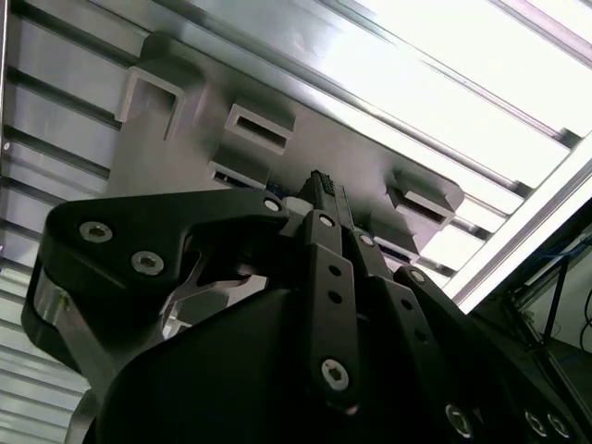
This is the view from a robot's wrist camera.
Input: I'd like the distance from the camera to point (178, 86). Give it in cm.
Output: 18 cm
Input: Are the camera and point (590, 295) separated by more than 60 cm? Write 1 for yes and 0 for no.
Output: 1
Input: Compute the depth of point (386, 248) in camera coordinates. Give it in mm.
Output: 237 mm
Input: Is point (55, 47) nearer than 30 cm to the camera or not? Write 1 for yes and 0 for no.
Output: 1
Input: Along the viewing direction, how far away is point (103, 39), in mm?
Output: 204 mm
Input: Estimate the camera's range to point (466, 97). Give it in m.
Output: 0.21 m
